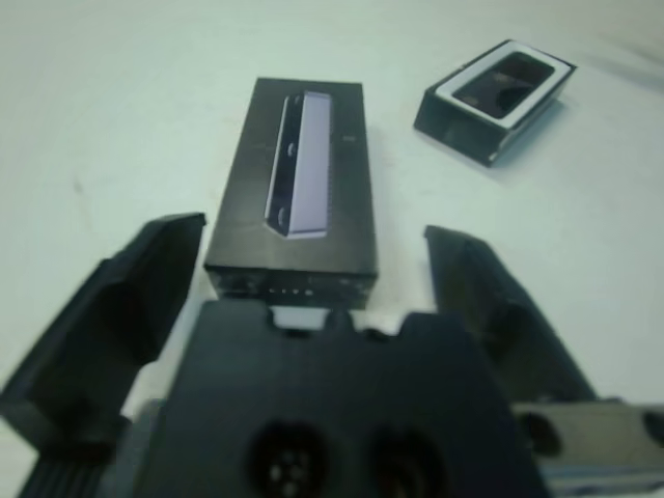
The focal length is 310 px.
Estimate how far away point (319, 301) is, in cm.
10.3
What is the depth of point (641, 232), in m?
0.137
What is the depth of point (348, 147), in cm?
12.3
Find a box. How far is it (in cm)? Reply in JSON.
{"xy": [294, 243], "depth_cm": 9.6}
